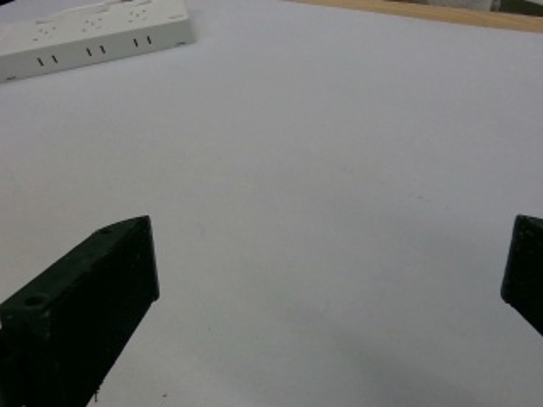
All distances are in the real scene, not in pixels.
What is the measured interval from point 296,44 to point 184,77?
0.107 m

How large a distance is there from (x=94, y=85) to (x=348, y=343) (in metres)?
0.307

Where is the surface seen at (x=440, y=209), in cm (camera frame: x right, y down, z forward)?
(8.8, 0.3, 18.6)

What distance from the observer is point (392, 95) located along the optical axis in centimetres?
26.4

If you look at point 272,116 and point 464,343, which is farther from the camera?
point 272,116

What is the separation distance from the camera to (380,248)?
0.174 m

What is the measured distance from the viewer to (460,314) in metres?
0.147

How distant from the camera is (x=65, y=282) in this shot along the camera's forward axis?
0.067 meters

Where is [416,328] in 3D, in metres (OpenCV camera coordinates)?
(0.059, 0.051, 0.146)

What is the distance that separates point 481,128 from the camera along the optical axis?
0.226 meters

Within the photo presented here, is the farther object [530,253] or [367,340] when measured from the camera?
[367,340]

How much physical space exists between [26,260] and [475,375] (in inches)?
8.53

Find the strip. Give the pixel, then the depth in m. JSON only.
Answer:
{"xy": [70, 39], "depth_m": 0.349}

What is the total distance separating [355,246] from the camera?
17.7 cm

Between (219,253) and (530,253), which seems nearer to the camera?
(530,253)

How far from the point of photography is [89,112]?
30.0cm

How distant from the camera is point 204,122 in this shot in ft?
0.883

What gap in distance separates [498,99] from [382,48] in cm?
11.3
